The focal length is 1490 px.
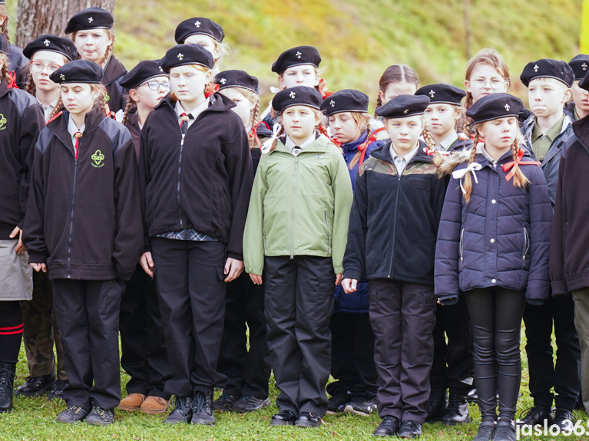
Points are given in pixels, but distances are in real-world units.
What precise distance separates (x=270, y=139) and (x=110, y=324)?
1657 millimetres

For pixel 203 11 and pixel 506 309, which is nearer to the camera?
pixel 506 309

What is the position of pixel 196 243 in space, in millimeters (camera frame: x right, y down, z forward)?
(-640, 151, 9743)

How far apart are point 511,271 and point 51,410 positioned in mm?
3397

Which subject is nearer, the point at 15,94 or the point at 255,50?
the point at 15,94

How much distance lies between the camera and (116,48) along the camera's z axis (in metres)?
26.6

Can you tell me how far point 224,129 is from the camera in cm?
987

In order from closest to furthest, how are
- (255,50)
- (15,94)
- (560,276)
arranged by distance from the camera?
(560,276) → (15,94) → (255,50)

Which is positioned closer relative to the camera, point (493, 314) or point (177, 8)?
point (493, 314)

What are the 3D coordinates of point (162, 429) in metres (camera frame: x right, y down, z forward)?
(-0.84, 1.32, 9.42)

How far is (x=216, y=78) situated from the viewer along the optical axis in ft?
37.2

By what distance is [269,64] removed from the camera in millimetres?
31298

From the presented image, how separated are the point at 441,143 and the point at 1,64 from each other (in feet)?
10.4

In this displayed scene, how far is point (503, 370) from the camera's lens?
8.96 meters

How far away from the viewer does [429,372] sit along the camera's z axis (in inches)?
377

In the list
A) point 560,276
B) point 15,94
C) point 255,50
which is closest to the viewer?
point 560,276

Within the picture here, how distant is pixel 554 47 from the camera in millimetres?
42114

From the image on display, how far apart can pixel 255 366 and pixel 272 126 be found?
1.74 m

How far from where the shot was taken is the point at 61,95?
974 cm

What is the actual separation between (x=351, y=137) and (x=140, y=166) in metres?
1.59

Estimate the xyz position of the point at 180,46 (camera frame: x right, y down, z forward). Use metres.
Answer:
(-0.74, -1.13, 9.62)

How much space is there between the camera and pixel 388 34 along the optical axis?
1534 inches

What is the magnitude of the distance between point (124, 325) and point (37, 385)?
89 centimetres
